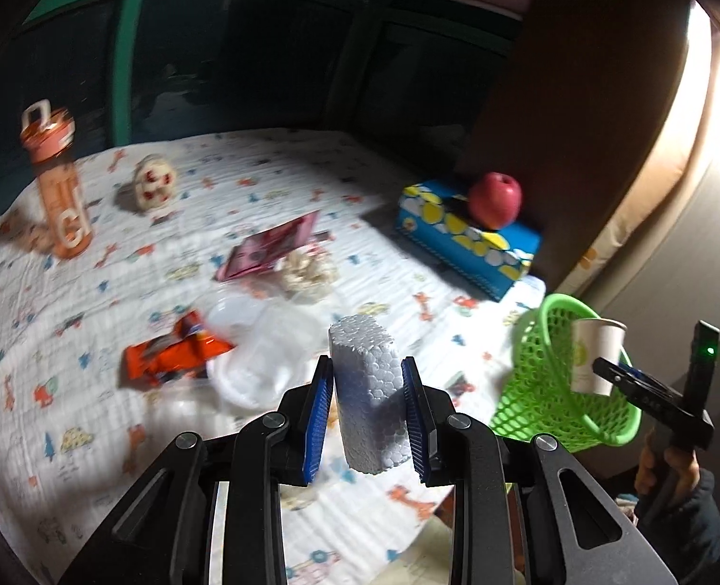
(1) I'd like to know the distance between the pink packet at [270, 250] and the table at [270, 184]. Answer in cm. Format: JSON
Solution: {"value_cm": 24.4}
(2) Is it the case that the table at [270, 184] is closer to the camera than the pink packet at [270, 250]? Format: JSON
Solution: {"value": false}
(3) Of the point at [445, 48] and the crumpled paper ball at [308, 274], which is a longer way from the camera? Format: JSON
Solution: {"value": "point at [445, 48]"}
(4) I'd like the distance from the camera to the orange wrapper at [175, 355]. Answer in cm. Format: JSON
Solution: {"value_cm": 22.0}
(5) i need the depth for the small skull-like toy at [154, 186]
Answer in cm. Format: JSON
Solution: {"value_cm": 34.0}
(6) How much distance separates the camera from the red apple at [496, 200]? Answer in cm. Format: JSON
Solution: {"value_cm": 36.4}
